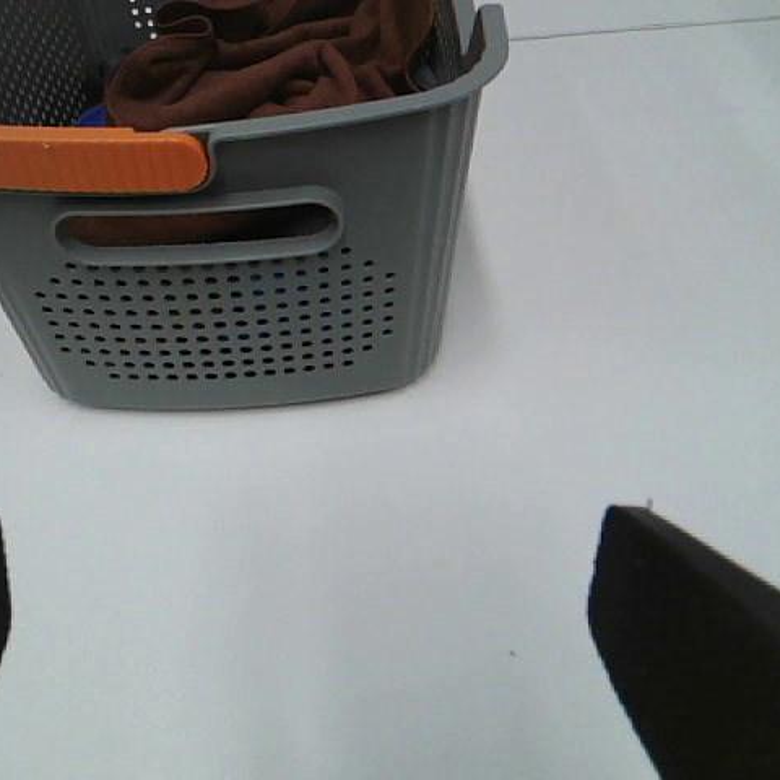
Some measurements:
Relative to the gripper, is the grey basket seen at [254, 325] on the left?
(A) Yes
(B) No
A

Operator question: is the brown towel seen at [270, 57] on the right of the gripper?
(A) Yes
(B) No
B

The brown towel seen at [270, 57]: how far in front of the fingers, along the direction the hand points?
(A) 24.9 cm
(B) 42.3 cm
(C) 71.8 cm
B

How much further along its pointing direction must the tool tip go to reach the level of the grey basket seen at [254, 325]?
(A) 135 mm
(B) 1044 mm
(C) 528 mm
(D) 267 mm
D

